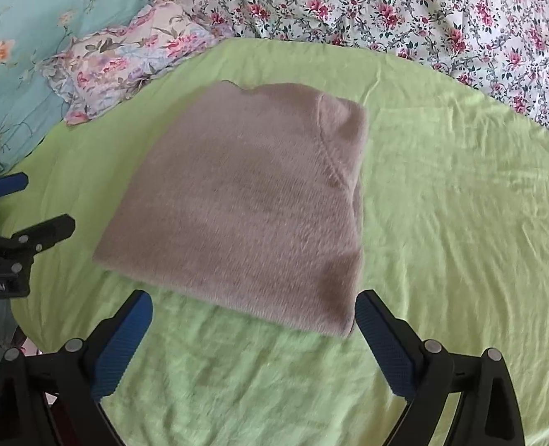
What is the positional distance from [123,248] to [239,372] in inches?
5.69

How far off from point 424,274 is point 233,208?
0.183 m

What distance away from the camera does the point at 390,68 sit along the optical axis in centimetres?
37.5

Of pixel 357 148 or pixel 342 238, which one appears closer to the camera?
pixel 342 238

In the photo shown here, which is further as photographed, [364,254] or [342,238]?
[364,254]

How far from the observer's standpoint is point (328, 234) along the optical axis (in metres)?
0.180

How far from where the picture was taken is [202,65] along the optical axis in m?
0.455

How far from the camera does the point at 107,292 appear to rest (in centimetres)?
20.9

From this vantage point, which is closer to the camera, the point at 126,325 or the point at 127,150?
the point at 126,325

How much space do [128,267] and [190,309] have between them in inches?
2.57

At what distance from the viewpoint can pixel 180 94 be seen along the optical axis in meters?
0.413

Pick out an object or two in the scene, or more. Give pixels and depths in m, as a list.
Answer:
- grey-brown knit garment (251, 204): 0.196 m
- green sheet (463, 237): 0.218 m

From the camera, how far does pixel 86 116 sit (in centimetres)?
42.8

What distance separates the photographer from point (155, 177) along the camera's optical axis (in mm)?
221

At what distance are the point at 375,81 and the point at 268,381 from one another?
44.5 cm

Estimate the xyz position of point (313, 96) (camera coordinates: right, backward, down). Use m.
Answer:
(0.049, -0.273, -0.149)

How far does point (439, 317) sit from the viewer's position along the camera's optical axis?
0.583 feet

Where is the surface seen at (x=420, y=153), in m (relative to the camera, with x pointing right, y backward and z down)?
(0.199, -0.293, -0.092)
